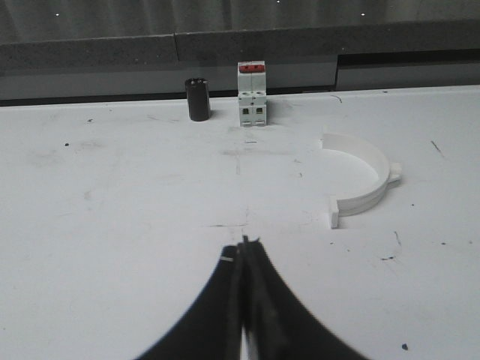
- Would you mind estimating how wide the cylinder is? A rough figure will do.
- 3 cm
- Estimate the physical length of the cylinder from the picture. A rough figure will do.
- 6 cm
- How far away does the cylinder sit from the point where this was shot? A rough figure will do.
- 48 cm
